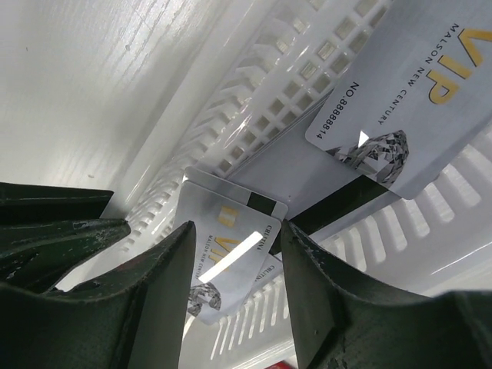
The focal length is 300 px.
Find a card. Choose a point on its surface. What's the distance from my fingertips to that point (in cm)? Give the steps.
Where the fingertips would meet: pixel (238, 228), depth: about 14.9 cm
Card: pixel (410, 101), depth: about 11.1 cm
Ahead = object depth - fingertip depth = 11.1 - 14.9 = -3.8 cm
Right of the fingertips: about 6.5 cm
Down from the fingertips: about -5.2 cm
Straight-line distance = sqrt(ahead^2 + right^2 + down^2) = sqrt((-3.8)^2 + 6.5^2 + (-5.2)^2) = 9.2 cm
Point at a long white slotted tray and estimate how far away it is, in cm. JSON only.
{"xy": [424, 245], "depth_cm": 12.0}
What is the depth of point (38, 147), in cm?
18.2
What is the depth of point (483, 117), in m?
0.108
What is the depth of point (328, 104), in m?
0.119
